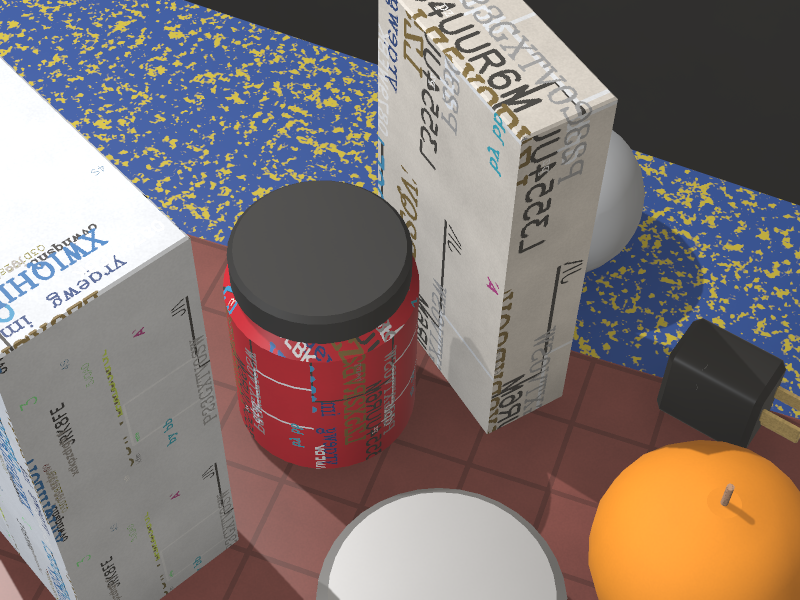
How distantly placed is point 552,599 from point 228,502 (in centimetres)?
11.8

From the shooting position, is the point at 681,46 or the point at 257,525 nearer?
the point at 257,525

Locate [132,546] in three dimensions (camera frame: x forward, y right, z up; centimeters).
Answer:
(47.9, -8.9, -8.2)

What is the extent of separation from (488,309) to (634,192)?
103 millimetres

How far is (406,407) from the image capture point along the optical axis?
21.54 inches

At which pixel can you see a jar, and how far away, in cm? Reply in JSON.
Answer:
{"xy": [323, 322], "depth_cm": 47.7}

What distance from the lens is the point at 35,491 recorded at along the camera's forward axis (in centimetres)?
42.1

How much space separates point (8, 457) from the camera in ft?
1.394

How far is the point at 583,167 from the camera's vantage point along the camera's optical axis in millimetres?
459

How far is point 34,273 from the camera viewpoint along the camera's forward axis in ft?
1.261

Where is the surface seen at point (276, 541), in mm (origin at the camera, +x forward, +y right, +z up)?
(534, -46, -89)

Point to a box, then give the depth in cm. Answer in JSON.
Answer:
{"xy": [491, 190], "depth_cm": 46.4}

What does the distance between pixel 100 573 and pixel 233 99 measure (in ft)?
0.889

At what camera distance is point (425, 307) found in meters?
0.564

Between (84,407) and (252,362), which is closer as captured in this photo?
(84,407)

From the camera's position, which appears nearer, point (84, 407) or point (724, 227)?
point (84, 407)

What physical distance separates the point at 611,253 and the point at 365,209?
12.5cm

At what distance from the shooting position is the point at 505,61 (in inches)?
17.71

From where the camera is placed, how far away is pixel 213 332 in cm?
59.1
